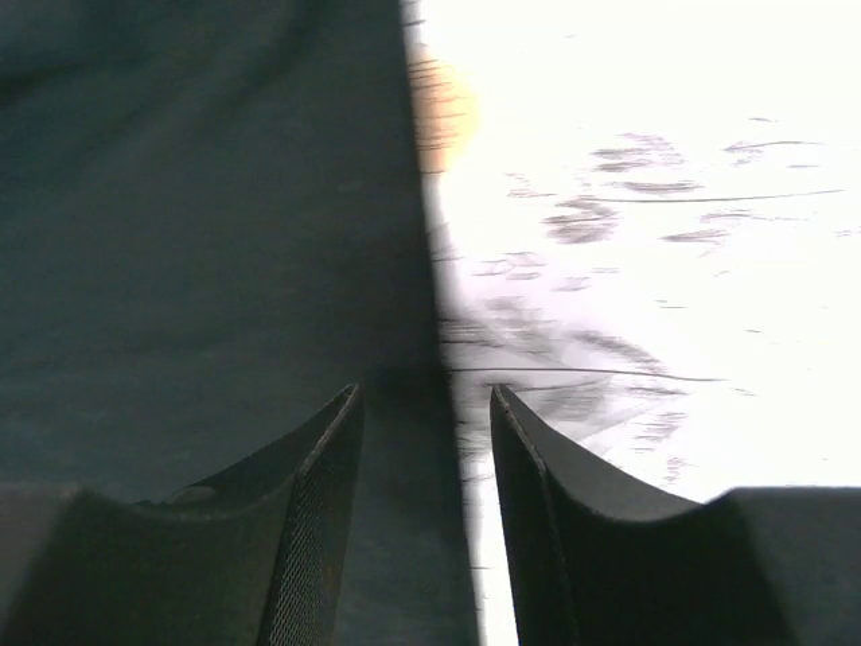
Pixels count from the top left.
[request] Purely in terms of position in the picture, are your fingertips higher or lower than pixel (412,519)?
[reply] Higher.
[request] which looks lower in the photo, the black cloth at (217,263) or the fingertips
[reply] The fingertips.
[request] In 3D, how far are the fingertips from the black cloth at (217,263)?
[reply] 7.6 cm.
